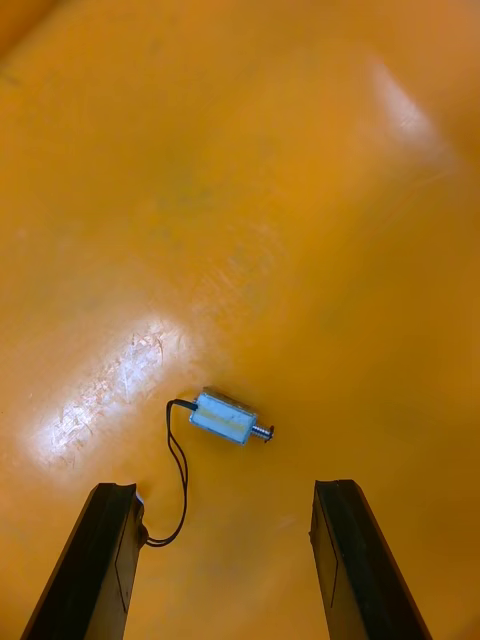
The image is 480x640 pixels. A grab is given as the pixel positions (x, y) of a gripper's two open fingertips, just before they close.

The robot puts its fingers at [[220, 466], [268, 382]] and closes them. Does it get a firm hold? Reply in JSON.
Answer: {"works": true}

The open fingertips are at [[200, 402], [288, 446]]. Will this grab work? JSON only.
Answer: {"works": false, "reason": "slips"}

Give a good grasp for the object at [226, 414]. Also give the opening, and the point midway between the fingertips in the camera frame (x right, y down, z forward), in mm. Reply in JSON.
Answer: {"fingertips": [[209, 460], [250, 373]], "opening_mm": 34, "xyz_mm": [0, 37, 138]}

